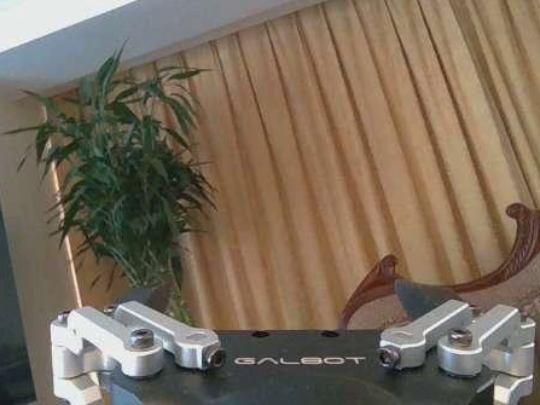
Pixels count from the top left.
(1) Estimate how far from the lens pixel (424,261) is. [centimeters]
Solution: It's 255 cm away.
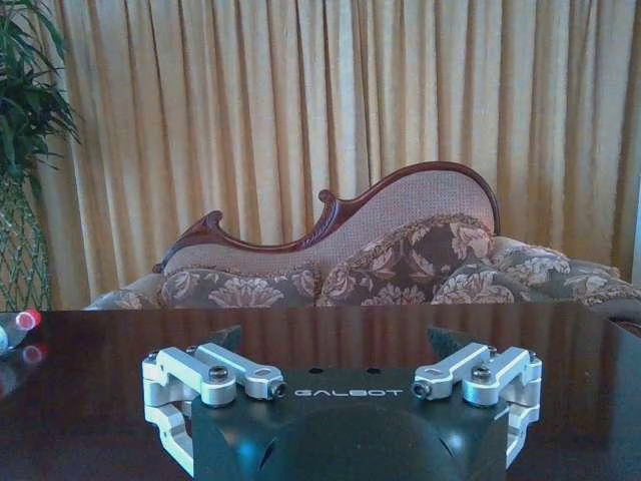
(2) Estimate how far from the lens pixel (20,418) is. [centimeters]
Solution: It's 45 cm away.
